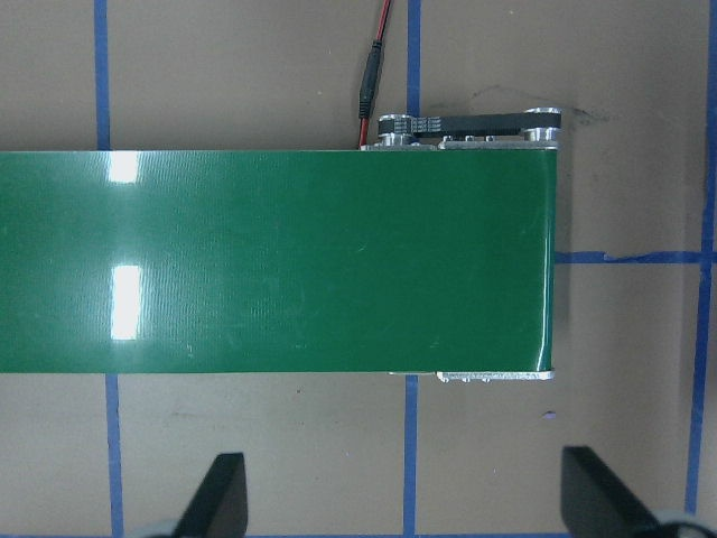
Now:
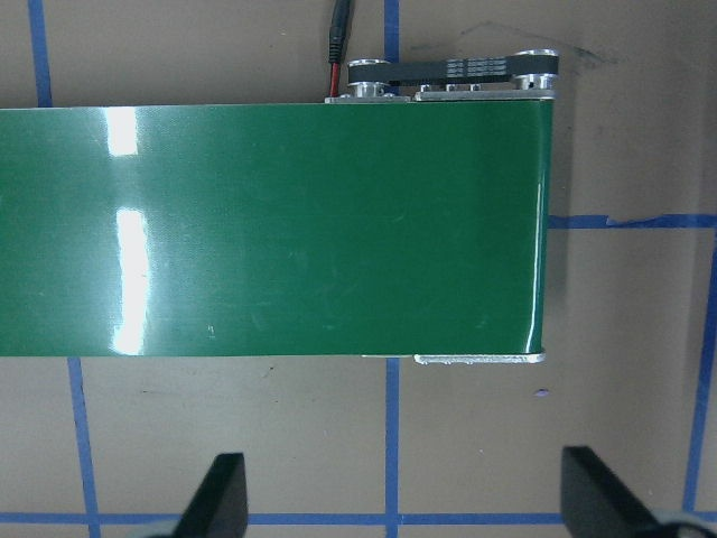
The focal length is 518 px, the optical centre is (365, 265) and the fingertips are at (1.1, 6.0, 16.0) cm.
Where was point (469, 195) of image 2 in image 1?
[485, 231]
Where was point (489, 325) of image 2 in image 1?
[503, 345]
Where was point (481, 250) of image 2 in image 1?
[495, 279]
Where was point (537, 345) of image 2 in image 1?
[547, 364]
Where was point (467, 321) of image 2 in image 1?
[485, 341]
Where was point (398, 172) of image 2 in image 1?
[422, 209]
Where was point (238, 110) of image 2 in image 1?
[276, 155]
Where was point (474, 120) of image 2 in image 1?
[490, 166]
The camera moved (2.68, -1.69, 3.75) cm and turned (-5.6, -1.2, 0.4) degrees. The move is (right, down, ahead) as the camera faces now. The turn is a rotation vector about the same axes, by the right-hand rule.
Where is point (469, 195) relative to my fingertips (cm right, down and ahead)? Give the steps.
Same point in image 1: (485, 231)
Lens distortion: small
Without the rotation = (485, 231) rotated by (5.6, 1.2, -0.4) degrees = (498, 178)
Shift in x = 498 − 469 = 29 px
Pixels from centre = 498 − 365 = 133 px
Depth = (focal length × move right − pixels from centre × move ahead) ÷ shift = (518 × 2.68 − 133 × 3.75) ÷ 29 = (1388.24 − 498.75) ÷ 29 = 889.49 ÷ 29 = 30.7 cm
Right of the camera = (x − centre x) × depth ÷ focal length = (469 − 365) × 30.7 ÷ 518 = 6.2 cm
Down from the camera = (y − centre y) × depth ÷ focal length = (195 − 265) × 30.7 ÷ 518 = -4.1 cm
Offset = (right, down, depth) − fingertips = (6.2, -4.1, 30.7) − (1.1, 6.0, 16.0) = (5.1, -10.1, 14.7) cm
Between the fingers? no
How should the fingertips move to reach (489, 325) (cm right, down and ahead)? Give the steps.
Same point in image 1: (503, 345)
Lens distortion: small
Without the rotation = (503, 345) rotated by (5.6, 1.2, -0.4) degrees = (514, 293)
Shift in y = 293 − 325 = -32 px
Pixels from centre = 293 − 265 = 28 px
Depth = (focal length × move down − pixels from centre × move ahead) ÷ shift = (518 × (-1.69) − 28 × 3.75) ÷ (-32) = (-875.42 − 105) ÷ (-32) = -980.42 ÷ (-32) = 30.6 cm
Right of the camera = (x − centre x) × depth ÷ focal length = (489 − 365) × 30.6 ÷ 518 = 7.3 cm
Down from the camera = (y − centre y) × depth ÷ focal length = (325 − 265) × 30.6 ÷ 518 = 3.5 cm
Offset = (right, down, depth) − fingertips = (7.3, 3.5, 30.6) − (1.1, 6.0, 16.0) = (6.2, -2.5, 14.6) cm
Between the fingers? no
